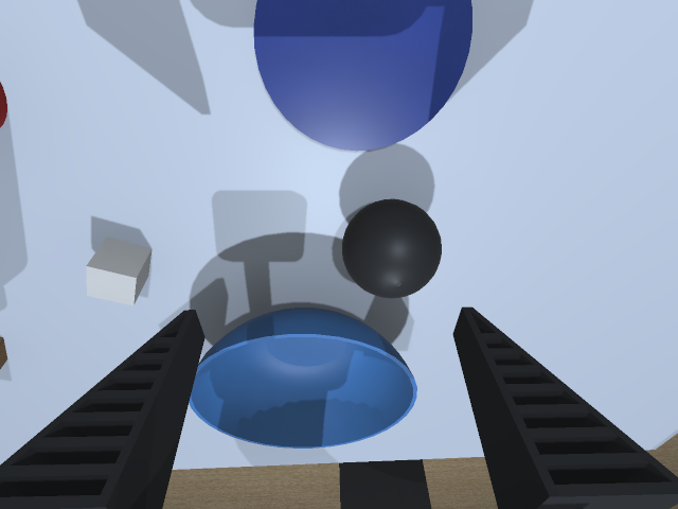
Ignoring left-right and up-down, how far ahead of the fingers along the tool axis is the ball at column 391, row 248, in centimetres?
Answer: 4.5 centimetres.
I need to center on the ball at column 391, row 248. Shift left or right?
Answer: Right.
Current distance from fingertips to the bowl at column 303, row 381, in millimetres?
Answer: 212 millimetres.
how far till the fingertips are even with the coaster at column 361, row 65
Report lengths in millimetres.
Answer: 88 millimetres.
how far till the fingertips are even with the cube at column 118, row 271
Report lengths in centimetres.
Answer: 6.7 centimetres.
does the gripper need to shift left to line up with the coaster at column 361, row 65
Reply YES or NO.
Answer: NO.
